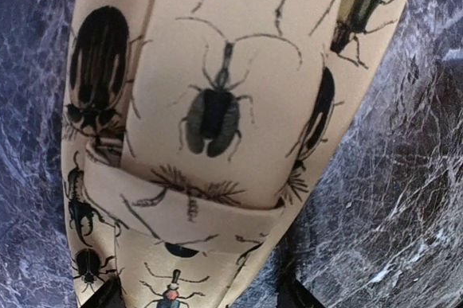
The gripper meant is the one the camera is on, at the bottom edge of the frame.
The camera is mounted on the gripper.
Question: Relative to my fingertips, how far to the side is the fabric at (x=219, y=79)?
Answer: 0.3 cm to the right.

